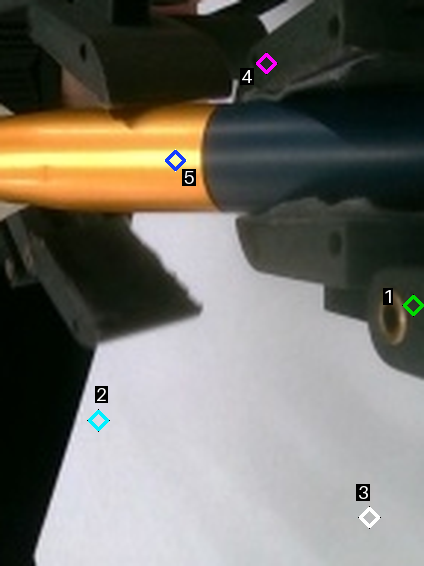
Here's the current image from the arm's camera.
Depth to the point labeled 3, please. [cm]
24.4 centimetres

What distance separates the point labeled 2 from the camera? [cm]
51.4 centimetres

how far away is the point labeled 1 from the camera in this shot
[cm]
6.3 centimetres

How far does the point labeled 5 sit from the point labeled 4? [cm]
1.8 centimetres

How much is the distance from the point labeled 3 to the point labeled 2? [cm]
30.8 centimetres

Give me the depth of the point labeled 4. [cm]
8.5 centimetres

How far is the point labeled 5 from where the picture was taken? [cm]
8.5 centimetres

